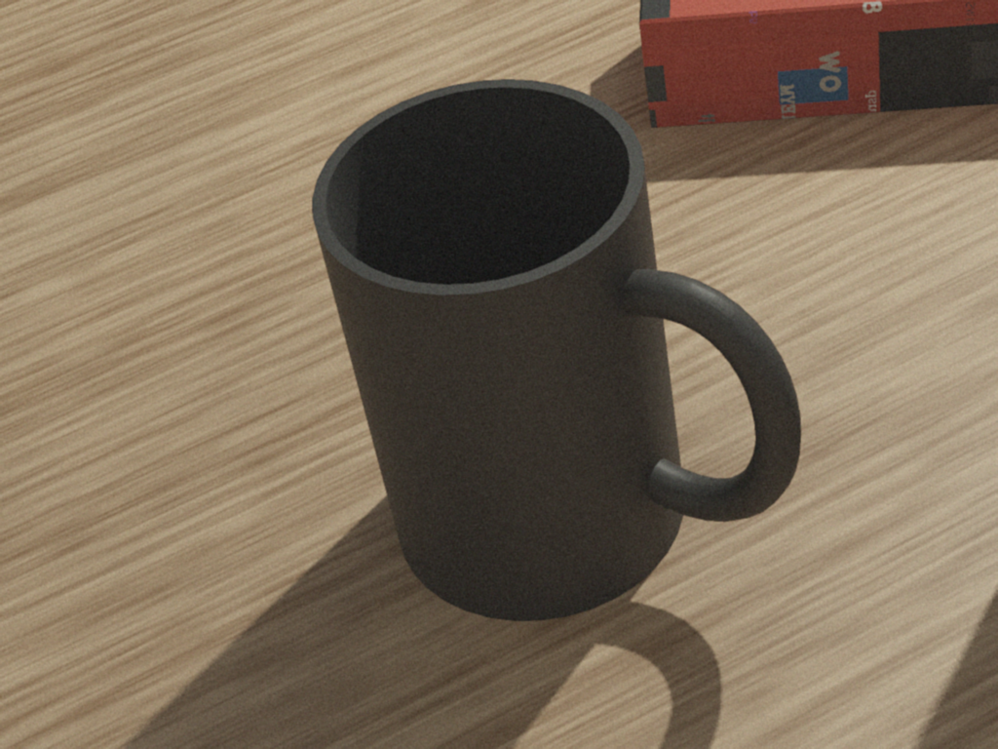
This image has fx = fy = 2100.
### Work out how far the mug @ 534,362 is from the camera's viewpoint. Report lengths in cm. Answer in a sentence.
From where the picture was taken, the mug @ 534,362 is about 43.2 cm away.

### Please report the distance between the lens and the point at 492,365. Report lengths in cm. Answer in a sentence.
The estimated depth of the point at 492,365 from the camera is 43.1 cm.

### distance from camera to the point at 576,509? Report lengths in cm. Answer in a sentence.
The camera's distance to the point at 576,509 comes out to 46.4 cm.

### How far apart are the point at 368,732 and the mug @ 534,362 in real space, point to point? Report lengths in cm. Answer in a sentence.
distance from the point at 368,732 to the mug @ 534,362 is roughly 9.9 cm

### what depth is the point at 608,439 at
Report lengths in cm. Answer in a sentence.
The camera is separated from the point at 608,439 by 45.6 cm.

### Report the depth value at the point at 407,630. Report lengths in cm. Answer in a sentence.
From the viewpoint of this photo, the point at 407,630 is 49.2 cm away.

